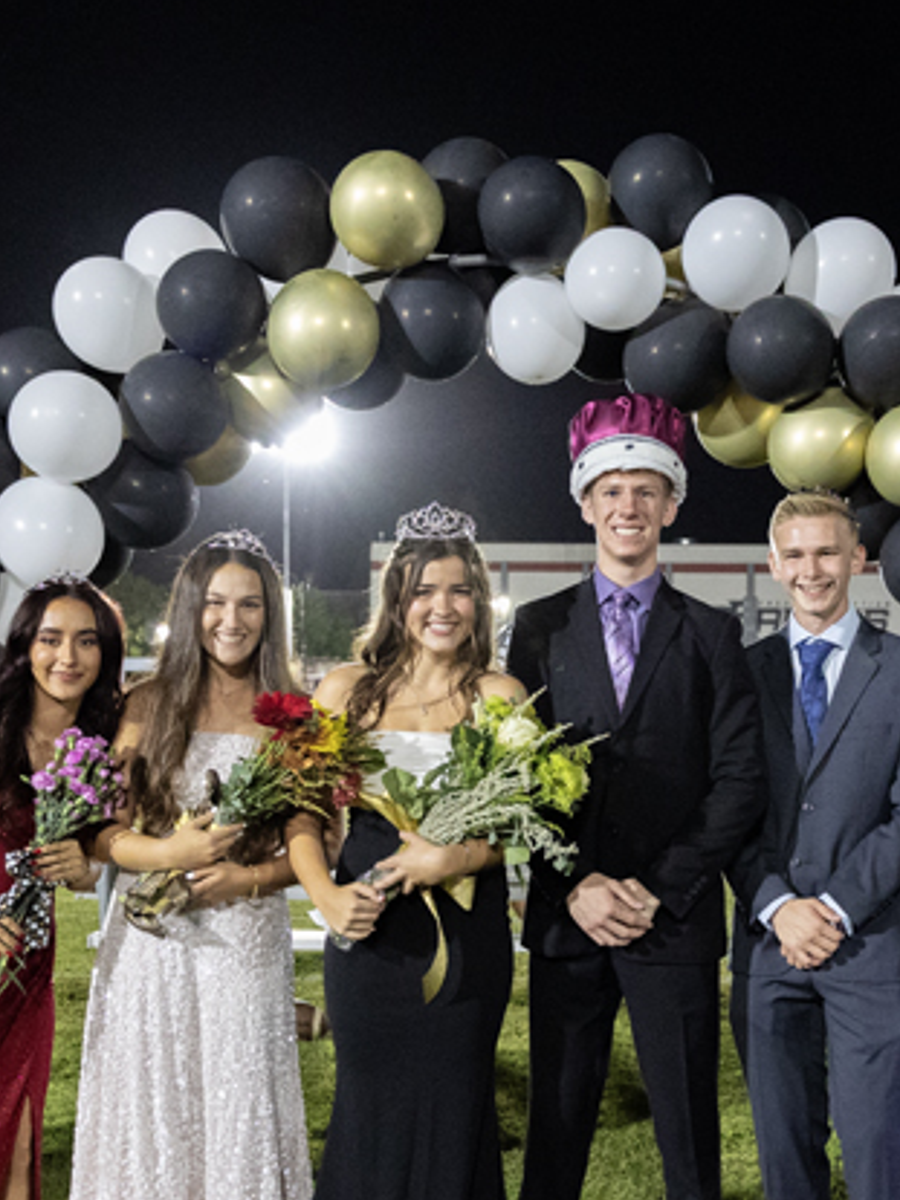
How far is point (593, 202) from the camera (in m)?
5.340
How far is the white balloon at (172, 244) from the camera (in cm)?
533.2
